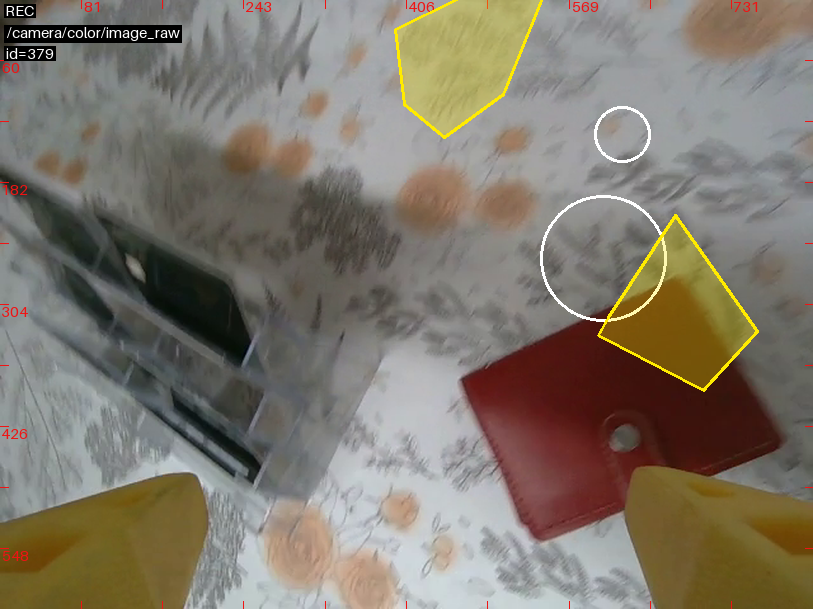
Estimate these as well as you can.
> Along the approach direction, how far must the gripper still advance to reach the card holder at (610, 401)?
3.8 inches
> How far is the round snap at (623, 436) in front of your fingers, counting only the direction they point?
3.3 inches
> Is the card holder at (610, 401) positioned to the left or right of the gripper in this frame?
Right
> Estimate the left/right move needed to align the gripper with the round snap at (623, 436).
3.3 inches right
